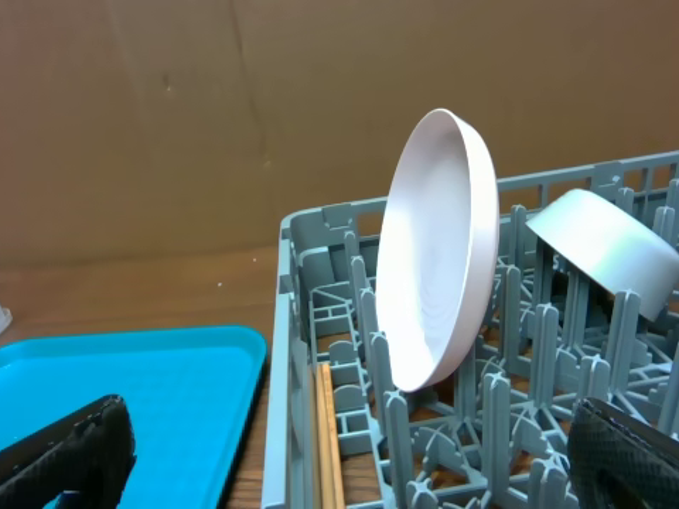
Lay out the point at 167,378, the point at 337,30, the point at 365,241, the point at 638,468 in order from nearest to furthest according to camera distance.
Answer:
the point at 638,468 → the point at 167,378 → the point at 365,241 → the point at 337,30

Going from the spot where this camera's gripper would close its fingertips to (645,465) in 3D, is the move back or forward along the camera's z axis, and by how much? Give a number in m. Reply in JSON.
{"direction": "back", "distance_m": 0.025}

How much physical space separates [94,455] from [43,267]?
2.418 feet

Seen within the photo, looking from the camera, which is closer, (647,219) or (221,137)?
(647,219)

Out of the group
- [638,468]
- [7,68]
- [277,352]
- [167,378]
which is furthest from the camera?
[7,68]

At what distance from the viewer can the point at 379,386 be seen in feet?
0.937

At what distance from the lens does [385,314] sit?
0.347 m

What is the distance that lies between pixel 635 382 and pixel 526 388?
7.2 centimetres

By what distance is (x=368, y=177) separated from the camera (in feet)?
1.943

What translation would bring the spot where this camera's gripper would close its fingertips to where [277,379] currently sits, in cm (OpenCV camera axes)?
(-3.3, 3.0, 14.1)

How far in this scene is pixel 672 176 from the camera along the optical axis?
47.1 cm

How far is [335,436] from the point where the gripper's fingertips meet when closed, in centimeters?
21.7

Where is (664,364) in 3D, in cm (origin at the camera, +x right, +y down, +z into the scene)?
(23.5, 7.9, 32.5)

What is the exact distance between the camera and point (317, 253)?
471 millimetres

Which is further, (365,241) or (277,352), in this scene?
(365,241)

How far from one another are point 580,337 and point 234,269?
1.345ft

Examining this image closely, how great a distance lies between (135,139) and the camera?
1.960 ft

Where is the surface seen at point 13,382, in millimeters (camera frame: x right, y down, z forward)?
(-307, 121, 435)

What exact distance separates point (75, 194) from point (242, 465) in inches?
19.74

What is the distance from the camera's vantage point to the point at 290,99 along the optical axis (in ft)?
1.825

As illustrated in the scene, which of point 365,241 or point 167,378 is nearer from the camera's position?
point 167,378

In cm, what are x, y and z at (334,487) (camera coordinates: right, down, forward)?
(-0.3, 13.2, 26.1)

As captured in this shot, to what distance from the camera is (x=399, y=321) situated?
13.29 inches

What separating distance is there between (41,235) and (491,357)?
0.655 metres

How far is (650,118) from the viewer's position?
530mm

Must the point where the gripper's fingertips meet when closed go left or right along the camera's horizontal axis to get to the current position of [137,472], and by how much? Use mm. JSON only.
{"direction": "left", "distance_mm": 142}

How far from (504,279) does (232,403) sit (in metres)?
0.232
